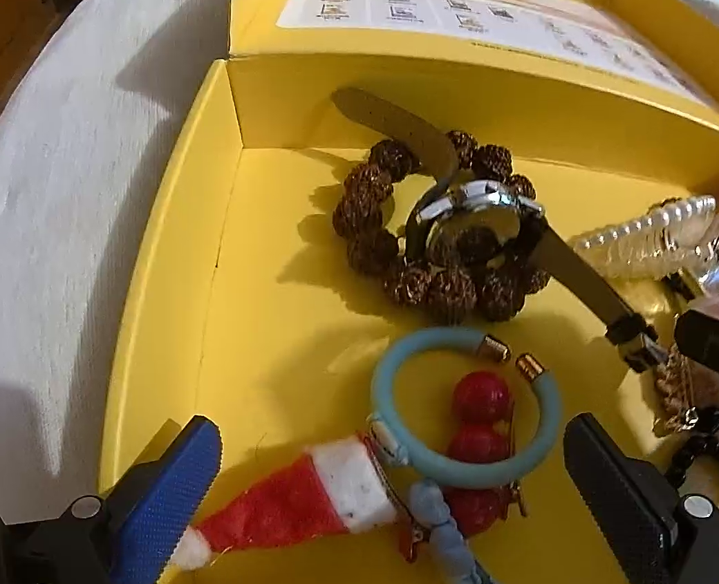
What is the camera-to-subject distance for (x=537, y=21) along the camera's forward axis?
213mm

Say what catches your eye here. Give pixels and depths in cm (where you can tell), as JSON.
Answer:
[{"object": "blue bangle", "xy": [463, 408]}, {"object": "watch", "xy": [471, 221], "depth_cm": 13.4}, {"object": "yellow box", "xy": [160, 290], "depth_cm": 11.5}, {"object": "brown bead bracelet", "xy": [374, 222]}, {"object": "Santa-hat clip", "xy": [305, 505], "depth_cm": 10.6}]

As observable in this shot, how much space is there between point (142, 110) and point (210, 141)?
0.077 meters

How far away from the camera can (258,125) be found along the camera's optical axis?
0.616 feet

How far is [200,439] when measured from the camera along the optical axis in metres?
0.097

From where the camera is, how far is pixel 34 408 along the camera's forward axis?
127 millimetres

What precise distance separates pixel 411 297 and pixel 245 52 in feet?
0.404

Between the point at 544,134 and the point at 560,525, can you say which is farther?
the point at 544,134

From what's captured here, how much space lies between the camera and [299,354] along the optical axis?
5.95 inches

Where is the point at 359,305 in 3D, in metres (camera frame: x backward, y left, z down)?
(-0.161, 0.000, 0.005)

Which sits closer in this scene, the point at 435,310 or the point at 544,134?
the point at 435,310

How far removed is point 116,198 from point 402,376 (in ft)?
0.471

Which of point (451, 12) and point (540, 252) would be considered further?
point (451, 12)

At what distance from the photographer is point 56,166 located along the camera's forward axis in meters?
0.177

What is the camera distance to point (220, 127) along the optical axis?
0.532 feet

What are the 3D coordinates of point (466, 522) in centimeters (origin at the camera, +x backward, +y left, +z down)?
(-11.0, -3.1, 6.8)

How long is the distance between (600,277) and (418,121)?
94mm

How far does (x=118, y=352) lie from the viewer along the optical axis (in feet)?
0.315
